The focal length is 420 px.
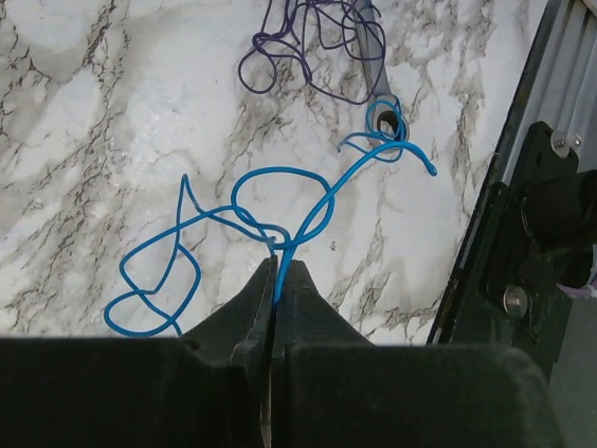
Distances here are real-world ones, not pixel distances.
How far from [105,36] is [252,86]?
0.314 ft

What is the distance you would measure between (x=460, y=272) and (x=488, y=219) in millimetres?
60

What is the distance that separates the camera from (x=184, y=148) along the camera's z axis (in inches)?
10.32

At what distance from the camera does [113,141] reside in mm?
245

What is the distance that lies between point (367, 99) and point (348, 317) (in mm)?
170

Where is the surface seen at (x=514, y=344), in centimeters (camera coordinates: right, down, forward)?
(18.9, 10.6, 35.9)

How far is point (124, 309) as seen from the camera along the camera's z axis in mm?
234

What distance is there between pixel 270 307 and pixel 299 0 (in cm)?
29.1

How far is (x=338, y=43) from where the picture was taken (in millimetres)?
327

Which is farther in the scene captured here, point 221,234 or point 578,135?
point 578,135

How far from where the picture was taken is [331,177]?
1.004ft

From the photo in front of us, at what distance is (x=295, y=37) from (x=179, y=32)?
86mm

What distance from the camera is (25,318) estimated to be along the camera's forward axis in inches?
8.42

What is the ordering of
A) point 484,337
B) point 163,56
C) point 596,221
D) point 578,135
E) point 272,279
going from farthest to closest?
point 578,135, point 484,337, point 596,221, point 163,56, point 272,279

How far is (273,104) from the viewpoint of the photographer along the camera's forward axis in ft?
0.96

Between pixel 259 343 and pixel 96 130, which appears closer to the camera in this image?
pixel 259 343

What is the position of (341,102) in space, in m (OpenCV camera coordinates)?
(0.033, -0.094, 0.320)

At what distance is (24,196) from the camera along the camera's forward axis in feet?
0.73

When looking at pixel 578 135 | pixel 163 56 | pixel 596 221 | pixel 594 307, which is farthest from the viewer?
pixel 578 135

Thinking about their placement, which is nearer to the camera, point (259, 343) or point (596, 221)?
point (259, 343)

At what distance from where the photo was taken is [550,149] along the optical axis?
0.42 metres

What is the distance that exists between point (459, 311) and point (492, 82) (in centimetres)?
22.9

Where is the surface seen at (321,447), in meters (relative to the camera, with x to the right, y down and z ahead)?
(0.002, 0.015, 0.028)
